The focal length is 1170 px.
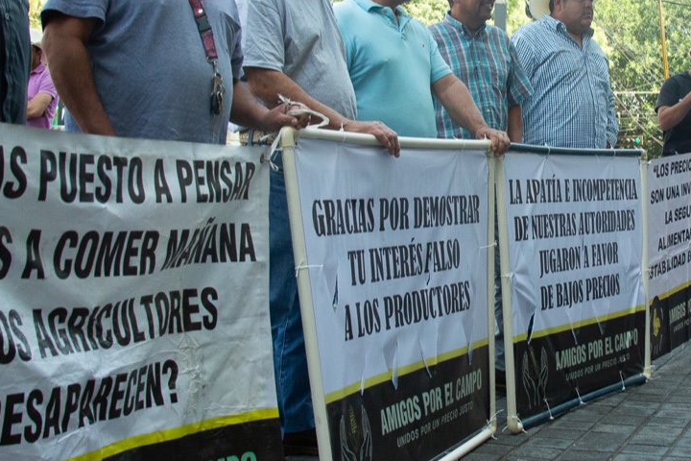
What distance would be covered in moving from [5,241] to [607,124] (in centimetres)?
447

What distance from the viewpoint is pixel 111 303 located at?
3.16 metres

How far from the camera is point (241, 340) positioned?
141 inches

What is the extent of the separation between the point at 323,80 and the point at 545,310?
57.9 inches

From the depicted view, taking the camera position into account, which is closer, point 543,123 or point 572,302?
point 572,302

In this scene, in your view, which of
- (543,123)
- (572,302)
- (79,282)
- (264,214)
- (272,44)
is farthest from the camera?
(543,123)

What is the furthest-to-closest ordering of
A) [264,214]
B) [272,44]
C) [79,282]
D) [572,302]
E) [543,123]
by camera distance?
1. [543,123]
2. [572,302]
3. [272,44]
4. [264,214]
5. [79,282]

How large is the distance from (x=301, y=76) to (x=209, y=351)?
146cm

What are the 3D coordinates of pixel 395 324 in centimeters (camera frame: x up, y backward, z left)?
(-32, -411, -18)

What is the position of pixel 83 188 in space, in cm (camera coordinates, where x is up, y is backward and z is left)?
(11, -305, 65)

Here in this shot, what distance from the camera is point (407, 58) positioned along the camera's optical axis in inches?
199

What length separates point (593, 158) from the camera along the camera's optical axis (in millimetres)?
5676

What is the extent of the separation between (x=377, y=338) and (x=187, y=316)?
80cm

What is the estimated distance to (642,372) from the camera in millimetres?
6044

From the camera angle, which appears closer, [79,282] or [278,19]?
[79,282]

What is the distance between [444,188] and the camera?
451cm

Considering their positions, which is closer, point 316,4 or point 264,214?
point 264,214

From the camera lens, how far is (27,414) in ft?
9.53

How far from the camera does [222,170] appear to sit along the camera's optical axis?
11.6 feet

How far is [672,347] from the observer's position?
6.51 metres

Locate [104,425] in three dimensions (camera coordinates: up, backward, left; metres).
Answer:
(-0.49, -3.12, 0.60)

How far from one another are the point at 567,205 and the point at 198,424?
8.41 feet

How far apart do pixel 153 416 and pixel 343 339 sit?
28.5 inches
